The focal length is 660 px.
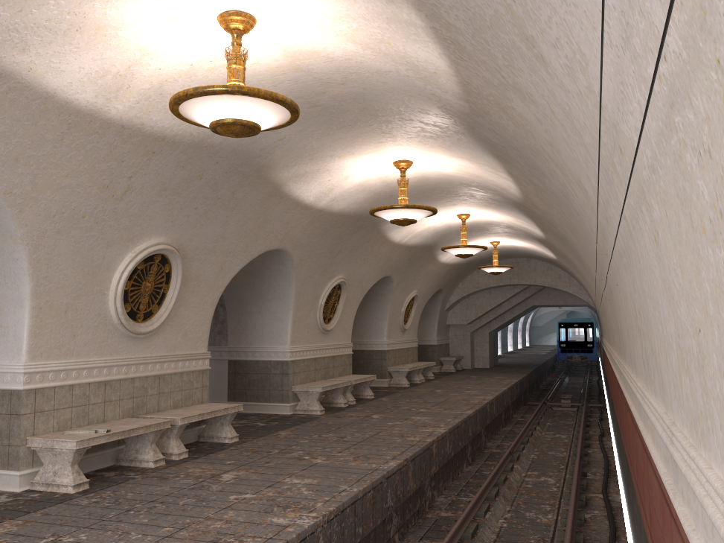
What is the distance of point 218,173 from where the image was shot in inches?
315

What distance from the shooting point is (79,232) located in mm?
6827

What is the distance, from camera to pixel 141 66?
18.6ft

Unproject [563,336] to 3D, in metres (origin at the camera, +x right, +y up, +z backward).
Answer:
(11.52, -3.70, -37.57)

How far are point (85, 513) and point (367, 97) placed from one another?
478 centimetres

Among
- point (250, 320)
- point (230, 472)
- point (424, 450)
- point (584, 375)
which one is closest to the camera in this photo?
point (230, 472)

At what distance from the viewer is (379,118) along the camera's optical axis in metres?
7.69

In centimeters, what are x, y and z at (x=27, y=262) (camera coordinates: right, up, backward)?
(-322, 9, -640)

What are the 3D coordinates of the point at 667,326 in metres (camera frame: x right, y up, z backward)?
(0.97, -0.18, -2.09)

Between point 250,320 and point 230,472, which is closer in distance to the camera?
point 230,472

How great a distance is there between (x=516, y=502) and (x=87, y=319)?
688cm

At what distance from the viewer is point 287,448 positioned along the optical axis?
28.4 ft

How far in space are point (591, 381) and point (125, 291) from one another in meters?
26.3

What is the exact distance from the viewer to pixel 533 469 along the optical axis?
12582 millimetres

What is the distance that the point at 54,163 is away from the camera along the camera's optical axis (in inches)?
239

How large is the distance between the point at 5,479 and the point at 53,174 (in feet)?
9.87

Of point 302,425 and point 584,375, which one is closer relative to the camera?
point 302,425

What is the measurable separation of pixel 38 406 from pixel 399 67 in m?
4.86

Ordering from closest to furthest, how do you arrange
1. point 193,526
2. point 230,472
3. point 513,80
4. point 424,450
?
point 513,80, point 193,526, point 230,472, point 424,450

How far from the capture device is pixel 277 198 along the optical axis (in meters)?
9.50

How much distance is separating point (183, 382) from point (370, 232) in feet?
17.9

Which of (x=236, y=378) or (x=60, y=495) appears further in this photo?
(x=236, y=378)

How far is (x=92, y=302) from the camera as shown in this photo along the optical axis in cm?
734
